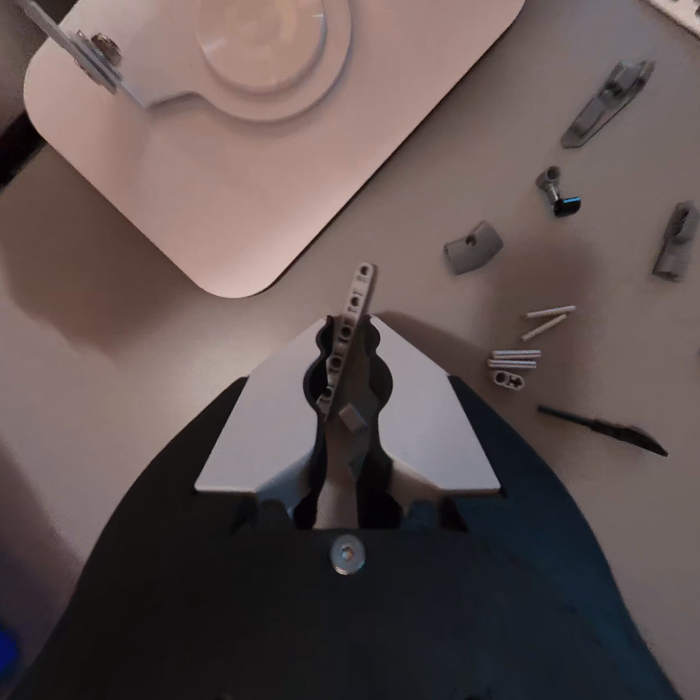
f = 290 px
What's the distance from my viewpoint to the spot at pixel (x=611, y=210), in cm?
It's about 14.6 centimetres away.

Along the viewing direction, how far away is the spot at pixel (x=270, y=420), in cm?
Looks like 7.9 centimetres.

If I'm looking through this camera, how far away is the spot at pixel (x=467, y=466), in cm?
Close to 6.7 centimetres.

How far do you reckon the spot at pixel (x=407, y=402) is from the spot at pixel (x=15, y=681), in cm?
Just about 28.6 centimetres.

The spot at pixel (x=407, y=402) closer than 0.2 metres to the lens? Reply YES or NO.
YES

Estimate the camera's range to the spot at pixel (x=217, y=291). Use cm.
The depth is 15.3 centimetres.

